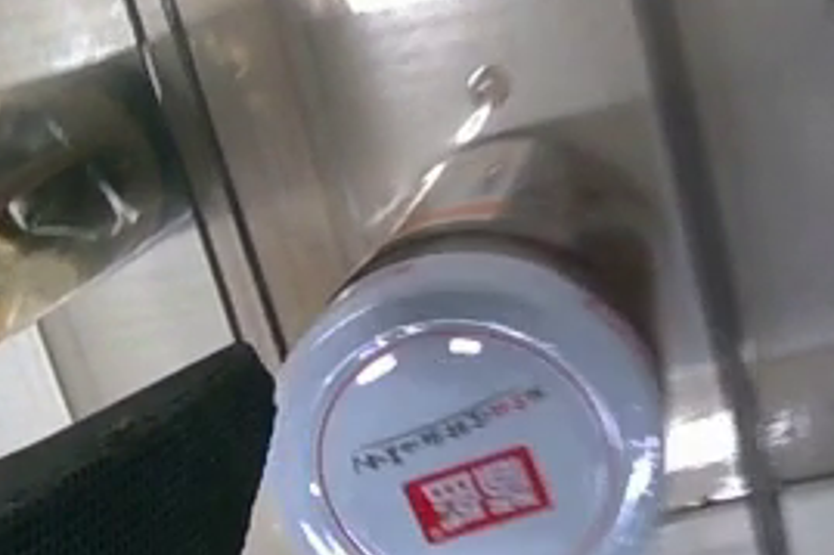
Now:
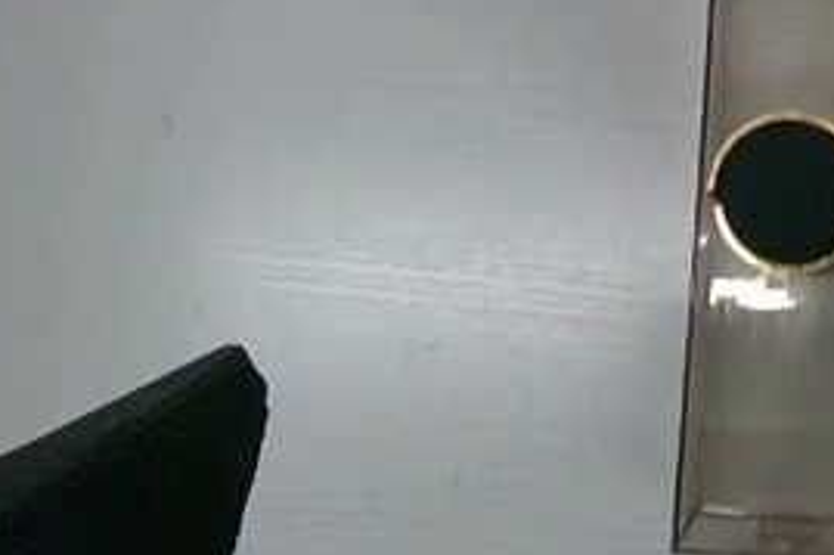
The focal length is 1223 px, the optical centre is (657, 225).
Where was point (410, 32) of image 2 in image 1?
out of view
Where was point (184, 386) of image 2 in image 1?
on the gripper
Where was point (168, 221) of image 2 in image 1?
out of view
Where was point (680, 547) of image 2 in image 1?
out of view
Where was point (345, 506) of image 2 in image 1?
out of view
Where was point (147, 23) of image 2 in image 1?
out of view
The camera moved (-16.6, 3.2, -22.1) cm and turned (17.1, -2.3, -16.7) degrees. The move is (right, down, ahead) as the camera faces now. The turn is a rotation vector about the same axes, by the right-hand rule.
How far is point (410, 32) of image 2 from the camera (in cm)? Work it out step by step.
Same point in image 1: out of view, so can't triangulate
Depth ≈ 51.1 cm
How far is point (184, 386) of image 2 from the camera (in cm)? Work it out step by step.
Same point in image 1: it moves with the camera, so can't triangulate
Depth ≈ 12.7 cm
